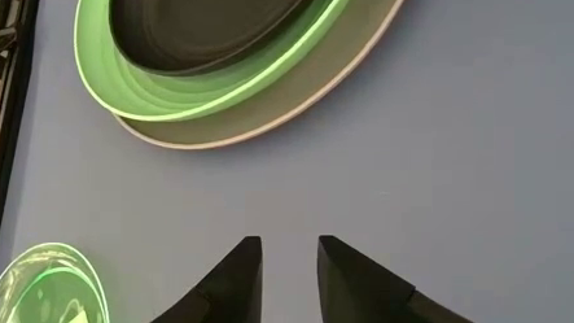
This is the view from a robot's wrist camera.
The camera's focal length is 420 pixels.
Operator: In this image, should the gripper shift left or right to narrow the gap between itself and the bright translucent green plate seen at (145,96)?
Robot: Left.
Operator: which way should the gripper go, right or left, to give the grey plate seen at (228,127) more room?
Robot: Right.
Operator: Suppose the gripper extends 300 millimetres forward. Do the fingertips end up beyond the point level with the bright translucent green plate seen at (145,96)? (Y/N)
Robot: Y.
